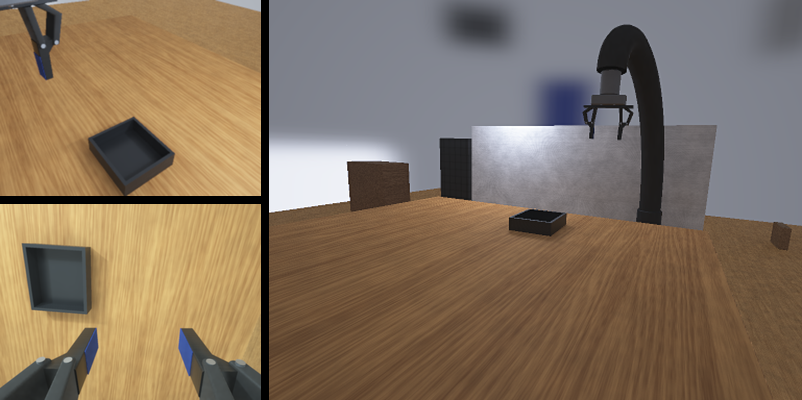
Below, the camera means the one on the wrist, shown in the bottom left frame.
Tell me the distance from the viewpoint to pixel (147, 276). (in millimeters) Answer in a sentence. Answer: In camera coordinates, pixel (147, 276) has a depth of 384 millimeters.
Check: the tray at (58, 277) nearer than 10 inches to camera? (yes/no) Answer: no
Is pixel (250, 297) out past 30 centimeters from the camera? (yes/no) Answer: yes
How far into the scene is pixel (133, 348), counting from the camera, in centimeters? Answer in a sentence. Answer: Seen from the camera, pixel (133, 348) lies at a depth of 45.0 centimeters.
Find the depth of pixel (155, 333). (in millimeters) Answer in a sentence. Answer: Pixel (155, 333) sits 431 millimeters from the camera.
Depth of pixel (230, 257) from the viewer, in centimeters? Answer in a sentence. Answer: The camera is separated from pixel (230, 257) by 35.9 centimeters.
